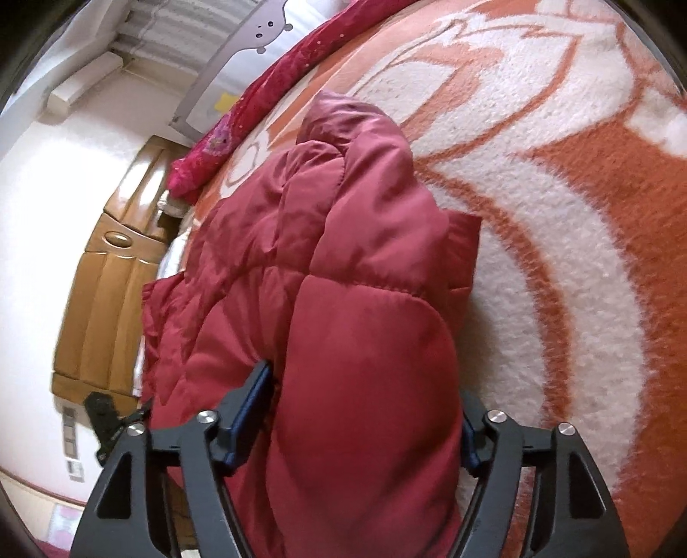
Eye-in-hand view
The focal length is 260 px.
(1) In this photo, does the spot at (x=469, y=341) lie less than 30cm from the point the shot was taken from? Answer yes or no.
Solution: Yes
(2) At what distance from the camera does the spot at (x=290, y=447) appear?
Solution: About 8.1cm
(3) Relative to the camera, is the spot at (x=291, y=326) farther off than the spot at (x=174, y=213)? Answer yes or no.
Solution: No
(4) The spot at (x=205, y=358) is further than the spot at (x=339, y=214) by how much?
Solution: About 4.2cm
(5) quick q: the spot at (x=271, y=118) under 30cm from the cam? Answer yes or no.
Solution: No
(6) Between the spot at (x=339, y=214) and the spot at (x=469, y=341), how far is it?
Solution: About 9.4cm
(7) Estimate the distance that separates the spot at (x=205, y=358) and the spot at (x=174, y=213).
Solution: About 148.7cm
